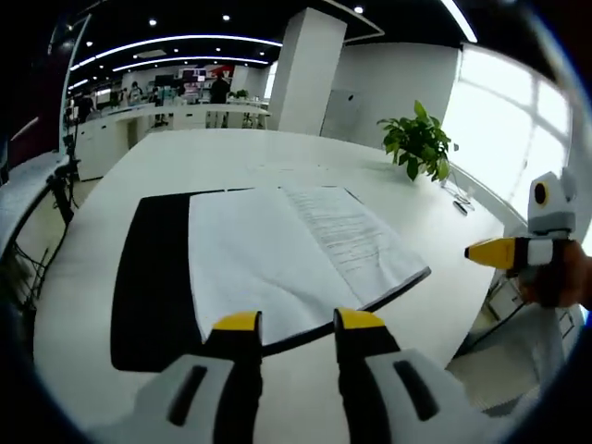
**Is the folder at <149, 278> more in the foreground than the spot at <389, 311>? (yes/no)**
yes

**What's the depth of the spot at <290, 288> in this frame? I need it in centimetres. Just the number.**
21.9

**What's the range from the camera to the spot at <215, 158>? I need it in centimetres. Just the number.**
52.0

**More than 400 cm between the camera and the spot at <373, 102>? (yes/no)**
no

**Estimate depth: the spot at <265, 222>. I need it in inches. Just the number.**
12.2

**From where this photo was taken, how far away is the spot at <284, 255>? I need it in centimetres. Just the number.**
25.9

